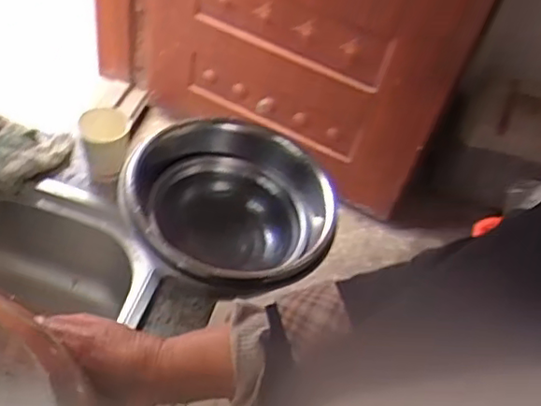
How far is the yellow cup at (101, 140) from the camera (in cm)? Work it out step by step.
Opposite edges: (103, 107), (103, 183)
Real size ≈ 10.9 cm
Size in the image = 183 - 107 = 76 px
Focal length ≈ 630 px
Depth = focal length × real size / size in the image = 630 × 10.9 / 76 = 90.4 cm
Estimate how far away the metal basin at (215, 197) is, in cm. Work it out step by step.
Opposite edges: (119, 207), (339, 207)
Real size ≈ 28.1 cm
Size in the image = 339 - 119 = 220 px
Depth = focal length × real size / size in the image = 630 × 28.1 / 220 = 80.5 cm
